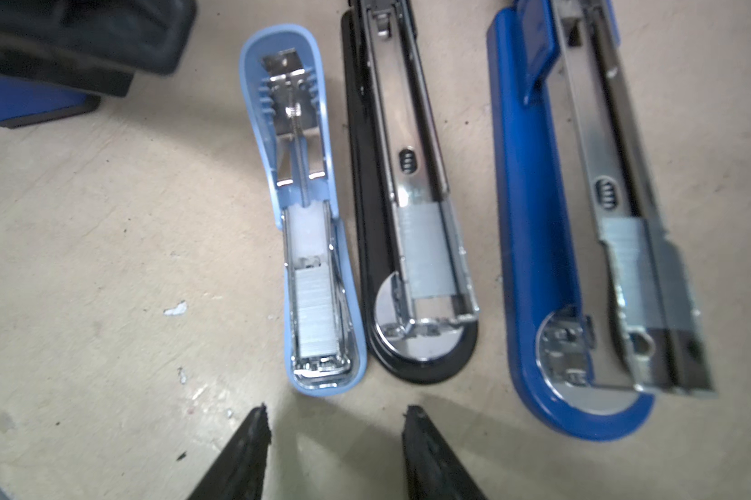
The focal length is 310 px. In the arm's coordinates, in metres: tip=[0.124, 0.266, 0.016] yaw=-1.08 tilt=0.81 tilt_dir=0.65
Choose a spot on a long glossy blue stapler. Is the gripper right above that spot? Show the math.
Long glossy blue stapler: at (605, 344)
Spot straight below the gripper: (336, 425)
Offset right in the image ~ 0.070 m
Offset up in the image ~ 0.021 m
Image right, in the arm's axes = (cos(yaw), sin(yaw)) = (cos(-1.08), sin(-1.08)) = (0.471, -0.882)
Image up, in the arm's axes = (-sin(yaw), cos(yaw)) = (0.882, 0.471)
Move = offset right * image right + offset up * image up = 0.070 * (0.471, -0.882) + 0.021 * (0.882, 0.471) = (0.051, -0.052) m
New position = tip + move = (0.124, 0.266) + (0.051, -0.052) = (0.175, 0.214) m
Distance to move = sqrt(0.051**2 + (-0.052)**2) = 0.073 m
Lined up (within 0.02 m)? 0.073 >= 0.02, so no
